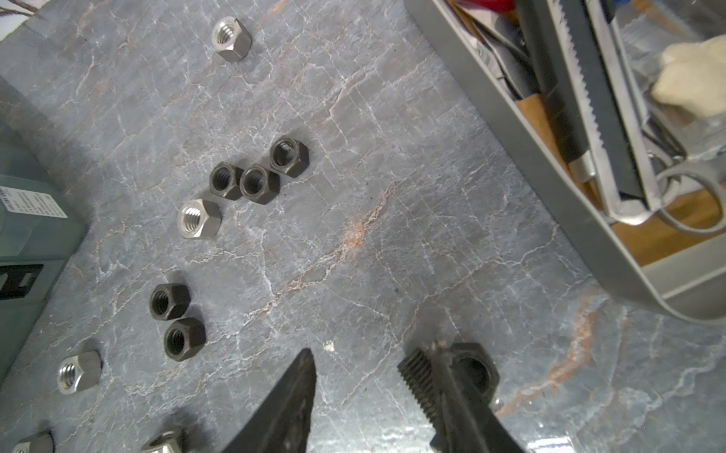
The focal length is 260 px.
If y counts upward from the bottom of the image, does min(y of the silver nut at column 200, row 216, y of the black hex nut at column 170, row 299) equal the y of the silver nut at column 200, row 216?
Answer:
no
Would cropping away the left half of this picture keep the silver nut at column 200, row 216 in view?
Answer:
no
